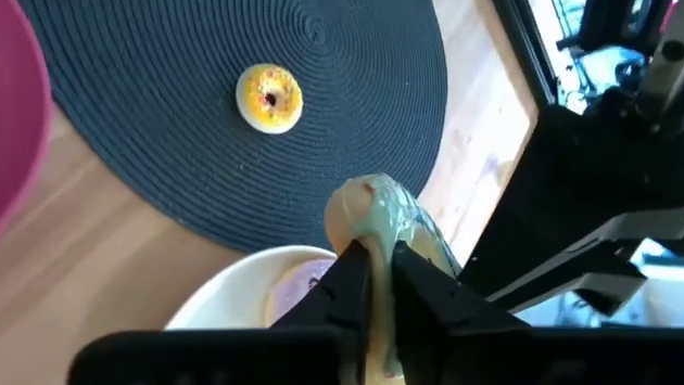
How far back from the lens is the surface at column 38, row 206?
Roughly 7 inches.
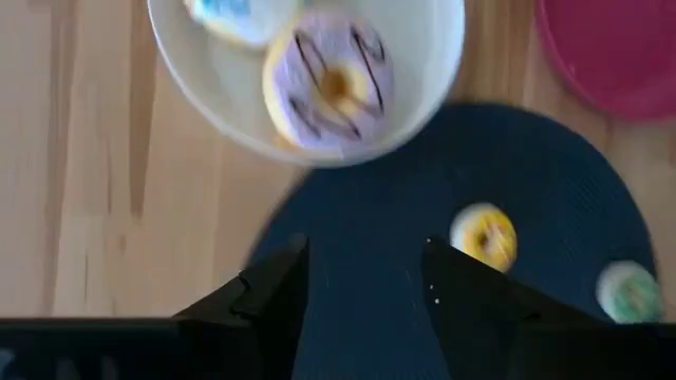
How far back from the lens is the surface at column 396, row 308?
Roughly 10 inches.
